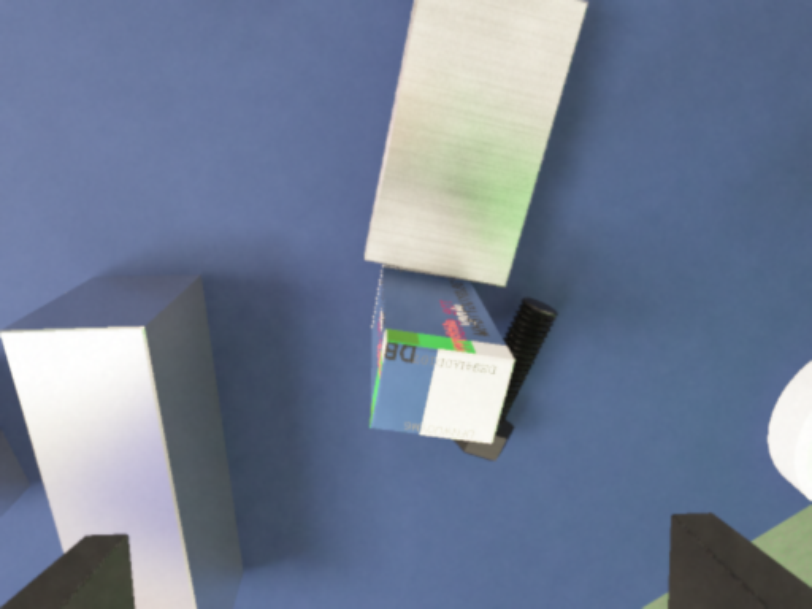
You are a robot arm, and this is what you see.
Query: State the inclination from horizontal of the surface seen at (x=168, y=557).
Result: 0 deg.
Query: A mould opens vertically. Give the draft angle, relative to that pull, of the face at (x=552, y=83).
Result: 90 deg.
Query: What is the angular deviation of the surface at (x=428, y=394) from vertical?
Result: 90 deg.
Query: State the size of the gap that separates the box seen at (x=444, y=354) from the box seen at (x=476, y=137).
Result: 0.4 cm.
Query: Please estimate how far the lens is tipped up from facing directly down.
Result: 20 deg.
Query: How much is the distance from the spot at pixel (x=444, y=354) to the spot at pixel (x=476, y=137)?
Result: 8.3 cm.
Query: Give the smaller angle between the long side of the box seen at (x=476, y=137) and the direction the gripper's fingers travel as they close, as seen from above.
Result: 77 deg.
